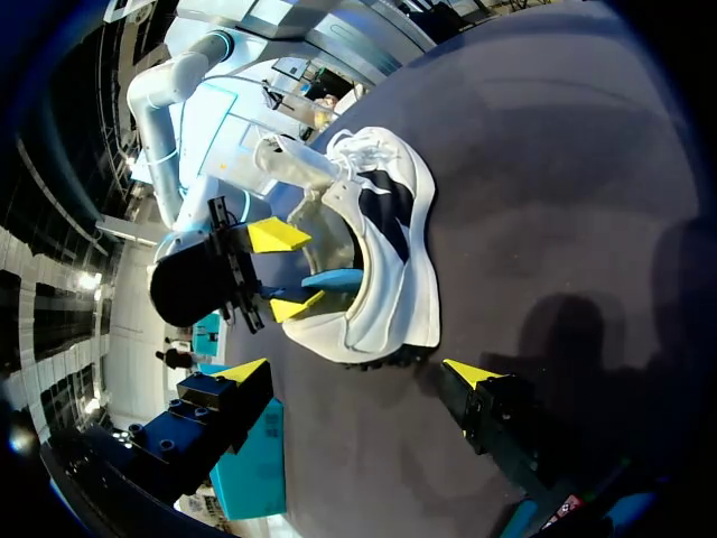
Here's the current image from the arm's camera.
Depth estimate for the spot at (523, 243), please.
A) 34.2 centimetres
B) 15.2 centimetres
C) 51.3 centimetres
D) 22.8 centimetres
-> B) 15.2 centimetres
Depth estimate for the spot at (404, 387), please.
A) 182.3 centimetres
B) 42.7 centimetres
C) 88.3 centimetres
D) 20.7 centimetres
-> D) 20.7 centimetres
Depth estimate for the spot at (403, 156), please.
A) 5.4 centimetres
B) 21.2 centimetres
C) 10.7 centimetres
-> B) 21.2 centimetres
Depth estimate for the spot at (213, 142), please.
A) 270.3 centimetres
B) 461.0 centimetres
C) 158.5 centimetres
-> C) 158.5 centimetres
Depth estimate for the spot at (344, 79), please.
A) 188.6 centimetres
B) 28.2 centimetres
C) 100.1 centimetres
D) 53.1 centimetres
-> A) 188.6 centimetres
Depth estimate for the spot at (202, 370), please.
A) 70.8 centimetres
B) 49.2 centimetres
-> B) 49.2 centimetres
